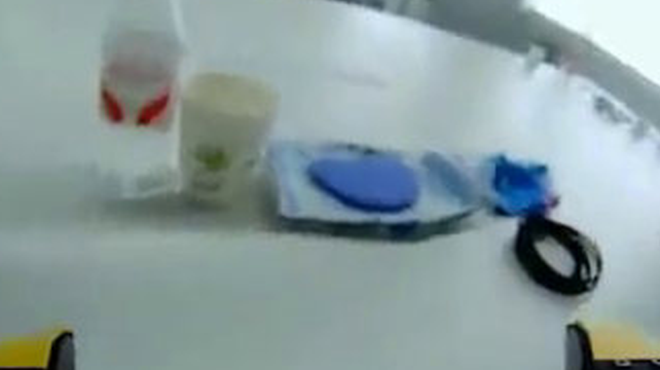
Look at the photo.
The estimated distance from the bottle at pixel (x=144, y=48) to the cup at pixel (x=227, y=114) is 7 cm.
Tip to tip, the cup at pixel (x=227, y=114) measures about 10 cm.
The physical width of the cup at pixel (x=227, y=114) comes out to 6 cm.
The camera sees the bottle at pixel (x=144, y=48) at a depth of 24 cm.
